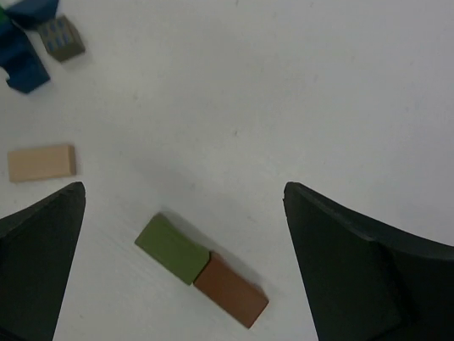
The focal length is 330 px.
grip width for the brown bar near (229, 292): 3.0 centimetres
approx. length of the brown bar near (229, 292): 5.8 centimetres
